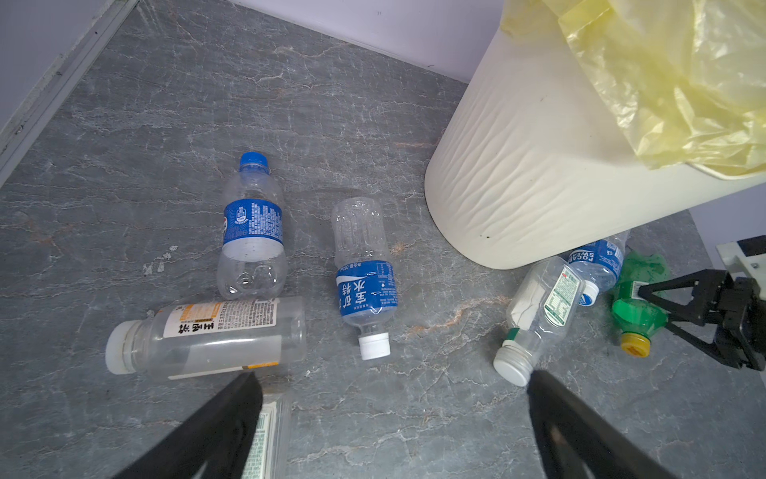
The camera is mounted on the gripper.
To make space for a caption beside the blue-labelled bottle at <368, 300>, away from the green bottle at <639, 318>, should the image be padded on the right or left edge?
left
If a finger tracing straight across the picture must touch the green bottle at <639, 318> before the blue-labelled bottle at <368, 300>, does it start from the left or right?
right
